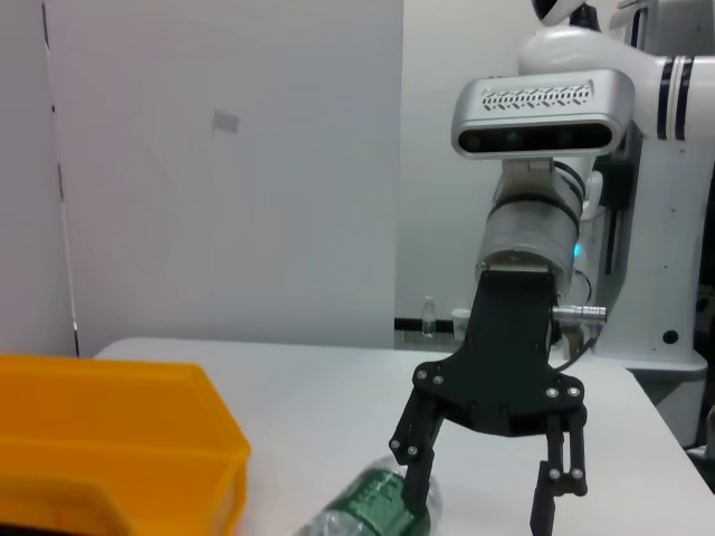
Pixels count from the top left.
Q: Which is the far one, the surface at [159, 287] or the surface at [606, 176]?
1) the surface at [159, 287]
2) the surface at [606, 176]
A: 2
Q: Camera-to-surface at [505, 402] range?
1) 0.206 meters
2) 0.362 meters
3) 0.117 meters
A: 2
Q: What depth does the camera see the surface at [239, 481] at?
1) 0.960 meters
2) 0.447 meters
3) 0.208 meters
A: 2
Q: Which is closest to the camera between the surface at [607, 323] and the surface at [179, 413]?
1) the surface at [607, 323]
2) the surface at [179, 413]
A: 2
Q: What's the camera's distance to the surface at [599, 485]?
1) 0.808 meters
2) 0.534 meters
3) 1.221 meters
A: 2
